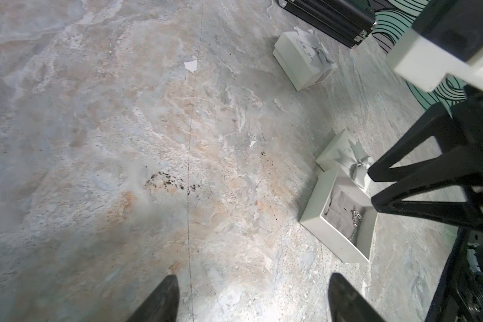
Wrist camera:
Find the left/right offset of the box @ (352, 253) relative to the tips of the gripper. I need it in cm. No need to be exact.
11 to the right
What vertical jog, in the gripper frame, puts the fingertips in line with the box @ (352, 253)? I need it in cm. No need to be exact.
9 down
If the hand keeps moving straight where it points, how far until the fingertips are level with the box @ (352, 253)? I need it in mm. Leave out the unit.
96
